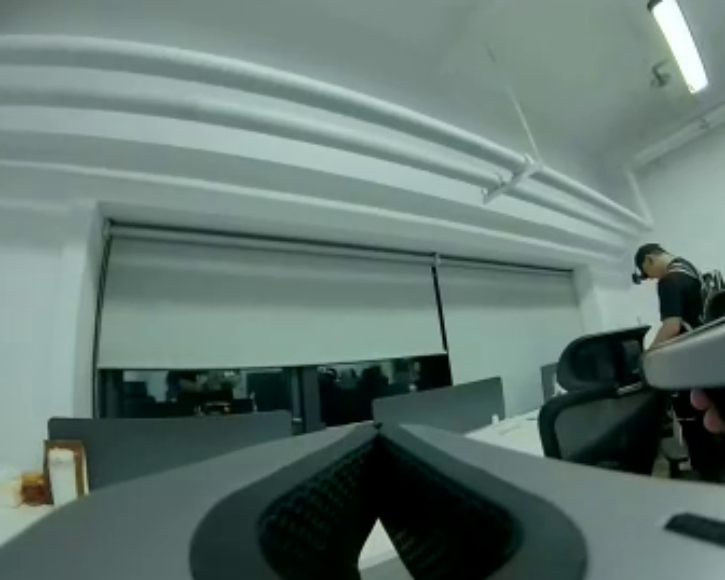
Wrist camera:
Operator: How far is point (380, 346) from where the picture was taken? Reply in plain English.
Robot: Point (380, 346) appears at a camera distance of 1.68 meters.
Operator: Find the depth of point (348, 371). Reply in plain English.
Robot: Point (348, 371) appears at a camera distance of 1.62 meters.
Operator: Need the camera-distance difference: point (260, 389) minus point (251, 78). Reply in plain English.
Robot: Measured from the camera, point (260, 389) sits behind point (251, 78) by 0.57 meters.
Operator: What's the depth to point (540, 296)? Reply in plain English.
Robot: The distance between the lens and point (540, 296) is 2.45 meters.
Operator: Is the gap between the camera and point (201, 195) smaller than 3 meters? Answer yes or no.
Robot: Yes.
